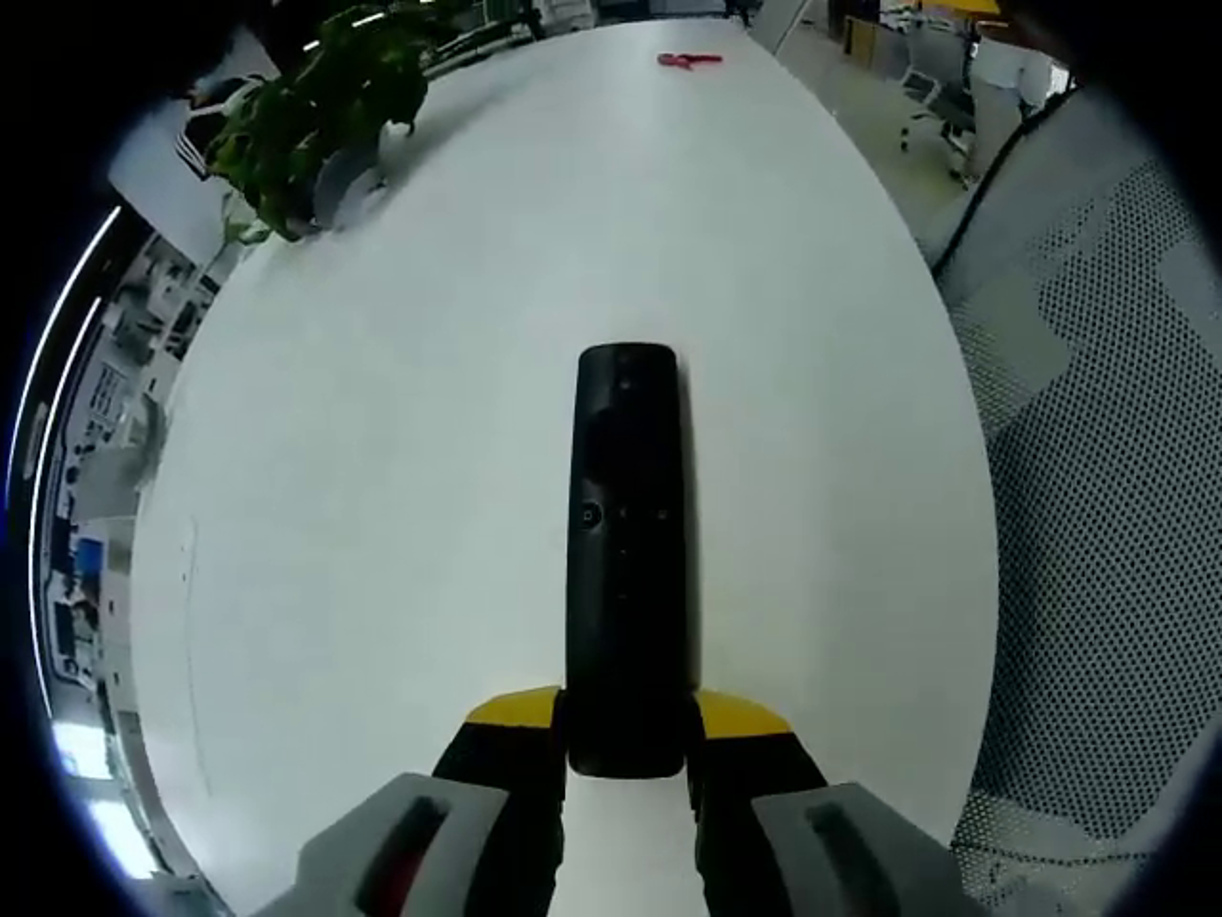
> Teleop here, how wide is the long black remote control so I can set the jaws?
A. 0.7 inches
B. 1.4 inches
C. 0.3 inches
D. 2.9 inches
B
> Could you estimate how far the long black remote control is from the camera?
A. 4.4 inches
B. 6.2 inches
A
